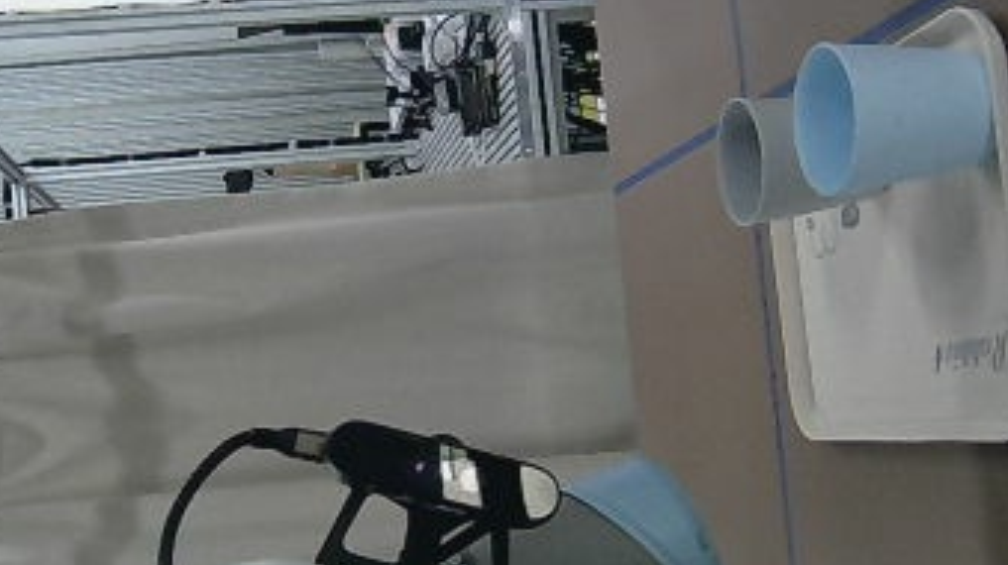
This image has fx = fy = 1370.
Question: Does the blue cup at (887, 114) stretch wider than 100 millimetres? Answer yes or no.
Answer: No.

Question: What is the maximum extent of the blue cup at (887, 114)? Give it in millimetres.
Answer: About 96 millimetres, I think.

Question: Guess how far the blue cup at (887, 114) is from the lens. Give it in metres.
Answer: Looks like 0.656 metres.

